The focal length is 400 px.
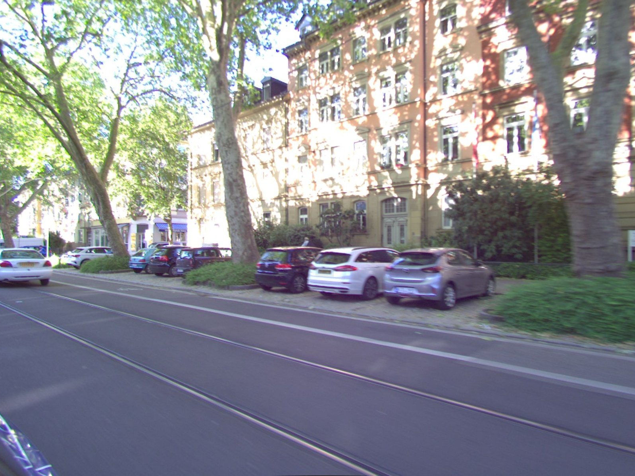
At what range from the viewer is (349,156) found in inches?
993

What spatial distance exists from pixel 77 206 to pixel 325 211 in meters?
51.0

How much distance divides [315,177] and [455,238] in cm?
1094

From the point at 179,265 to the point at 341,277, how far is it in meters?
9.78

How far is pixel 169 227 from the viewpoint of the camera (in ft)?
135

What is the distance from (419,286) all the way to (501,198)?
8575 millimetres

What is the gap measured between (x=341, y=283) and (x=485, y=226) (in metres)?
8.79

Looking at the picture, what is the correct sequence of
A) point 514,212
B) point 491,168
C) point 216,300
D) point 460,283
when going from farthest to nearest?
point 491,168 > point 514,212 > point 216,300 > point 460,283

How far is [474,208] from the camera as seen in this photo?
1613cm

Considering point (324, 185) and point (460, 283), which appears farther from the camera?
point (324, 185)

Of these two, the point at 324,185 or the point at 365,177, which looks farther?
the point at 324,185

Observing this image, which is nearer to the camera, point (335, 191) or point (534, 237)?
point (534, 237)

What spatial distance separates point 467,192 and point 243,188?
9.49 m

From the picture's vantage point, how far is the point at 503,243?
16.2 meters

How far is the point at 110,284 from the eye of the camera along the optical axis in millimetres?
17418

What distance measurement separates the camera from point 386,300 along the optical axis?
10.00m

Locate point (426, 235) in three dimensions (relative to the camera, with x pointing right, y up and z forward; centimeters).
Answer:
(613, 12, 2209)

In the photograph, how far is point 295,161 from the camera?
29.4 metres

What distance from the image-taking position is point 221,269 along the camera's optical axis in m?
15.0

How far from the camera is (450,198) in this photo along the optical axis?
18364 millimetres

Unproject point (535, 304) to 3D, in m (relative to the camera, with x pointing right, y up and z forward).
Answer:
(4.08, -1.21, 7.33)

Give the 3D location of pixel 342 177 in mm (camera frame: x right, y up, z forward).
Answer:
(1625, 3798, 25377)

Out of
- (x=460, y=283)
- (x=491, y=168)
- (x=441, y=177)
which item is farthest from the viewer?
(x=441, y=177)
